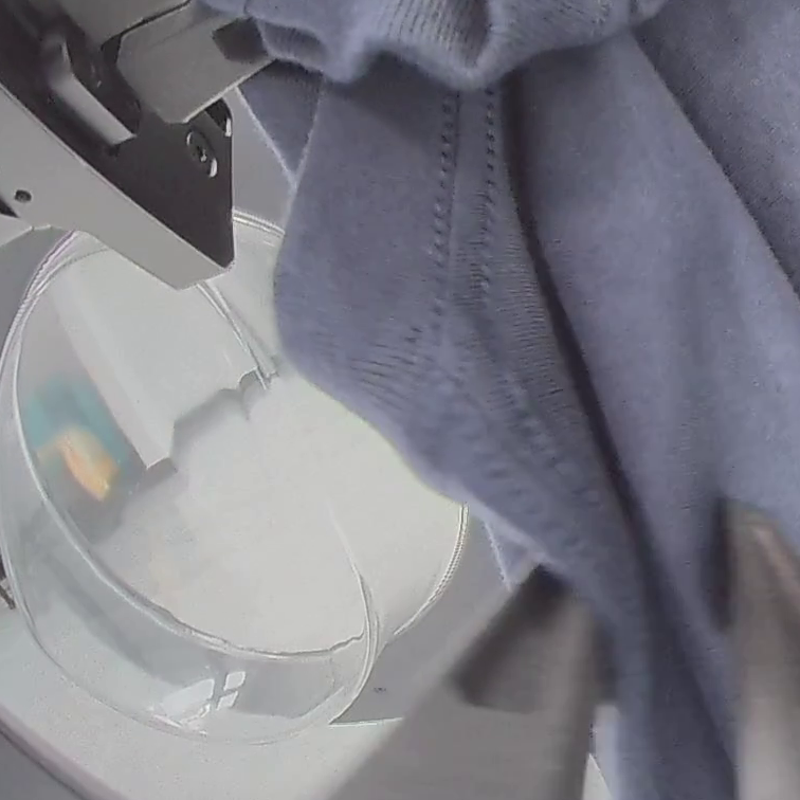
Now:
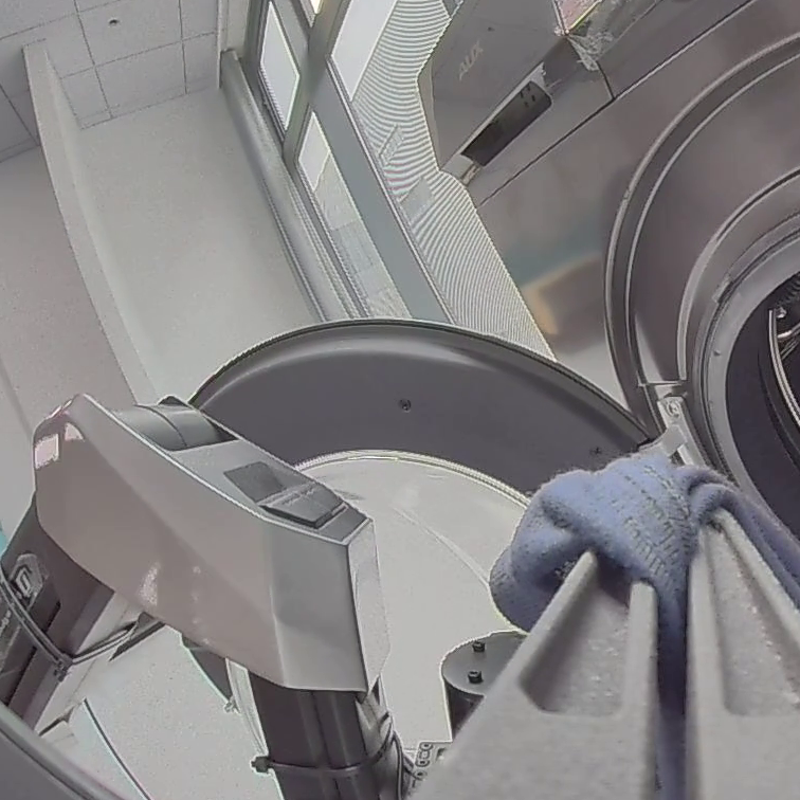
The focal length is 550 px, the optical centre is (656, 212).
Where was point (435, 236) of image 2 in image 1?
hidden
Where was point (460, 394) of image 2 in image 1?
hidden
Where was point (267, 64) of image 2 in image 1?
out of view
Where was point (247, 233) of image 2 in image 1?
hidden
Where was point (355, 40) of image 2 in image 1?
out of view
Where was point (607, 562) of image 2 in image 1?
on the gripper
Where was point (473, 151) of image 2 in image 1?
out of view
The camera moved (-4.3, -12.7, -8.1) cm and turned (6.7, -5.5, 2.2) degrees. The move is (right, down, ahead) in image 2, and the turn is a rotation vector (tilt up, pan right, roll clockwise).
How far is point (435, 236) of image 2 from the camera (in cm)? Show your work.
Match in image 1: hidden, so can't triangulate
Estimated depth: about 235.5 cm
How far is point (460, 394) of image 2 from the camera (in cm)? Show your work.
Match in image 1: hidden, so can't triangulate
Estimated depth: about 32.8 cm
